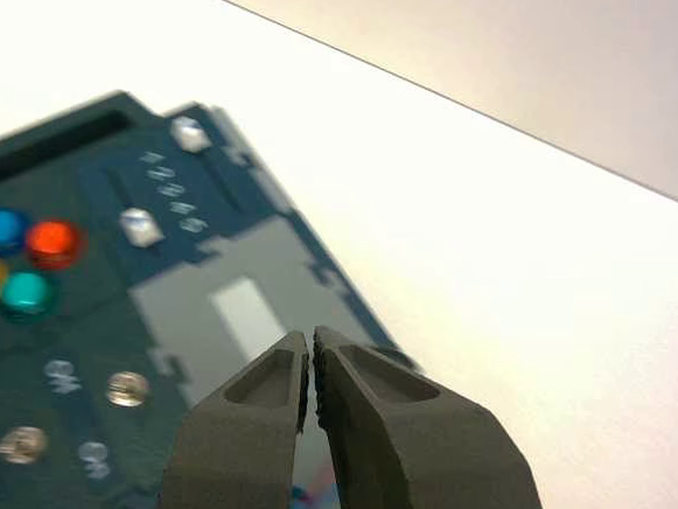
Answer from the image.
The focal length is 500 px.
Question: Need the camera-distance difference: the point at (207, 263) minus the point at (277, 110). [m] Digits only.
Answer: -0.177

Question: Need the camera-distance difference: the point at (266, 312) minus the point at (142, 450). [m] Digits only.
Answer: 0.042

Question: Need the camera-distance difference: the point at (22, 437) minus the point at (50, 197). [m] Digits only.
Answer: -0.062

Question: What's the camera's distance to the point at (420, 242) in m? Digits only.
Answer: 0.409

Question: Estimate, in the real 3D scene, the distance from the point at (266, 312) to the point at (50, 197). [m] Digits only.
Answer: 0.153

